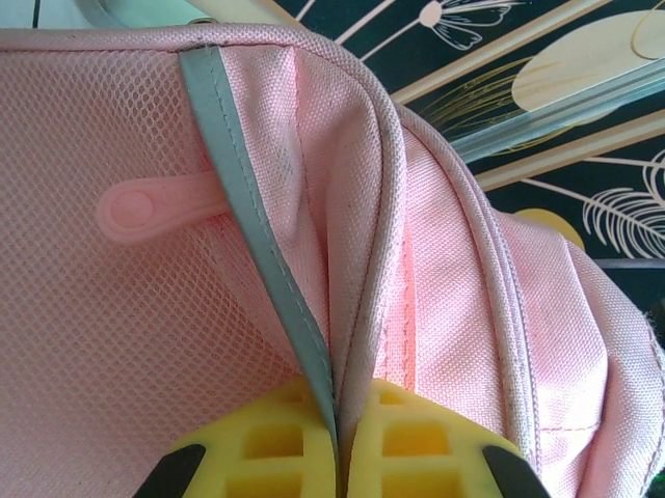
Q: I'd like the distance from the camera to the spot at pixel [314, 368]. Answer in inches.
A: Maybe 3.1 inches.
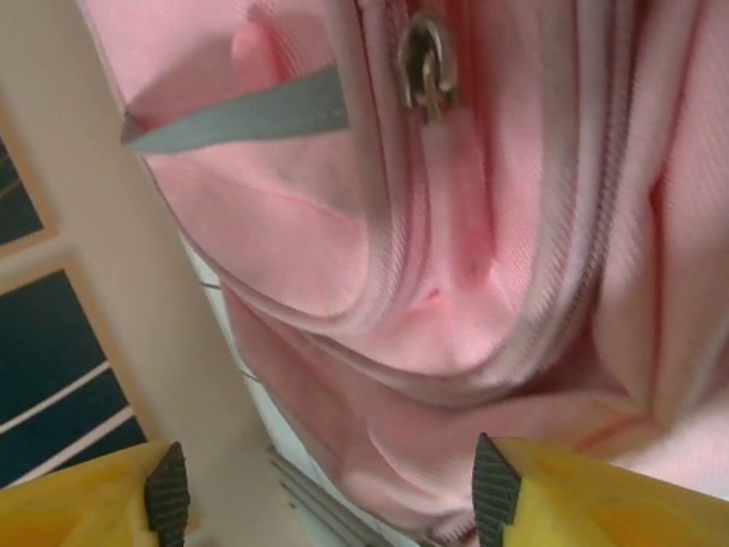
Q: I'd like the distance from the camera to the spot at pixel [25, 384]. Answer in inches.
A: Maybe 22.2 inches.
